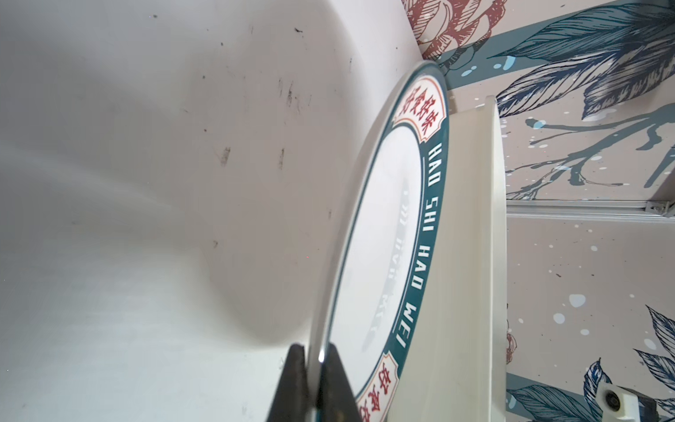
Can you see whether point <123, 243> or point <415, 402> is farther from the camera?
point <415, 402>
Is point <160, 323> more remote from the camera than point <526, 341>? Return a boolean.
false
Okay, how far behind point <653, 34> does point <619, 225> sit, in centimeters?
45.2 centimeters
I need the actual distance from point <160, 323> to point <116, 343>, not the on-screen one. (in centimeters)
1.4 centimeters
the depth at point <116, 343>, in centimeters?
9.5 centimeters
